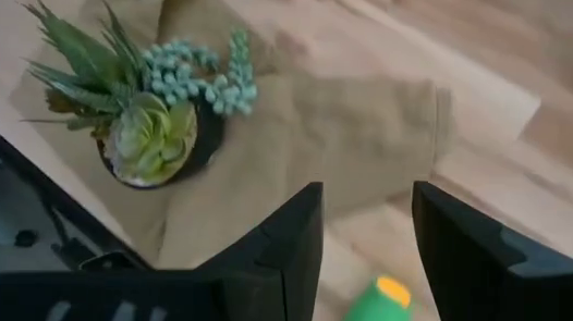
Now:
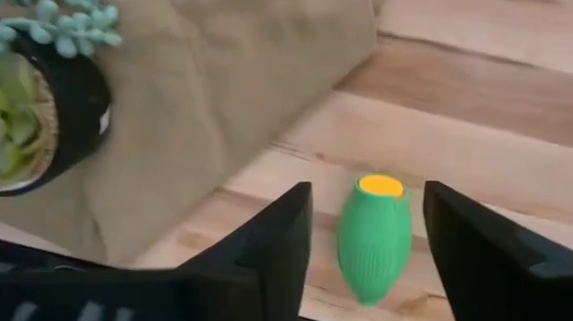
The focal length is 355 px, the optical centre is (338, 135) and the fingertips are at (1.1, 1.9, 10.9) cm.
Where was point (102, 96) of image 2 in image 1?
[218, 142]
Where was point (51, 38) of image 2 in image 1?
[214, 99]
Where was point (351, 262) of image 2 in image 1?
out of view
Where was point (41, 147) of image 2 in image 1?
[175, 165]
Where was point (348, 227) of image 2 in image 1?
[356, 313]
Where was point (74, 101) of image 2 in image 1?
[204, 141]
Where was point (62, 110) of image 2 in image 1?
[196, 145]
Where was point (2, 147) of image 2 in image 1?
[154, 157]
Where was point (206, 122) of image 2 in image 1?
[279, 186]
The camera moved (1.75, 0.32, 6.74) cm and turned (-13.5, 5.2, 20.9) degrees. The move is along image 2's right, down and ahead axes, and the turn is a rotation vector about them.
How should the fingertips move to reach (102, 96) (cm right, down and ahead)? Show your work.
Match in image 1: (218, 142)
Lens distortion: small
With the camera's turn undone = (218, 142) rotated by (13.5, -5.2, -20.9) degrees = (176, 109)
Parallax in x = 176 - 102 = 74 px
Pixels from centre = 176 - 338 = -162 px
Depth = (focal length * move right - pixels from centre * move ahead) / parallax = (355 * 1.75 - (-162) * 6.74) / 74 = (621.25 - (-1091.88)) / 74 = 1713.13 / 74 = 23.2 cm
Right of the camera ~ -15.7 cm
Down from the camera ~ -2.6 cm
From the fingertips = (right, down, depth) - fingertips = (-15.7, -2.6, 23.2) - (1.1, 1.9, 10.9) = (-16.8, -4.5, 12.3) cm
Between the fingers? no
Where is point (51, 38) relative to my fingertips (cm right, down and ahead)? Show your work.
Match in image 1: (214, 99)
Lens distortion: small
With the camera's turn undone = (214, 99) rotated by (13.5, -5.2, -20.9) degrees = (151, 67)
Parallax in x = 151 - 51 = 100 px
Pixels from centre = 151 - 338 = -187 px
Depth = (focal length * move right - pixels from centre * move ahead) / parallax = (355 * 1.75 - (-187) * 6.74) / 100 = (621.25 - (-1260.38)) / 100 = 1881.63 / 100 = 18.8 cm
Right of the camera ~ -15.5 cm
Down from the camera ~ -5.2 cm
From the fingertips = (right, down, depth) - fingertips = (-15.5, -5.2, 18.8) - (1.1, 1.9, 10.9) = (-16.6, -7.1, 7.9) cm
Between the fingers? no
